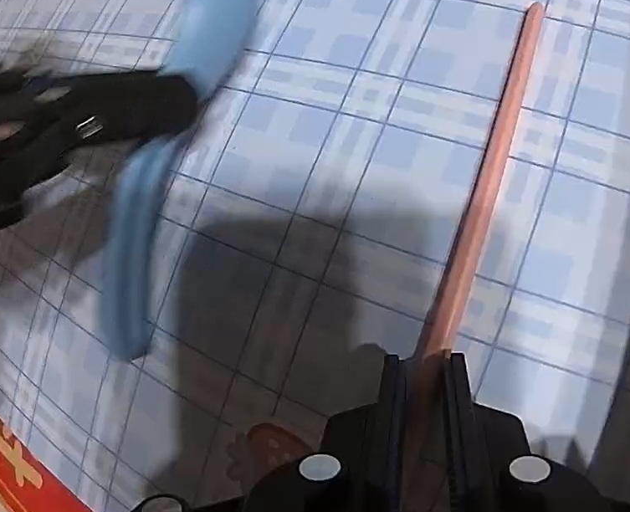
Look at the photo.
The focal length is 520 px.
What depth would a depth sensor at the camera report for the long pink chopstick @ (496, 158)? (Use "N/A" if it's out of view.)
Around 13.5 cm

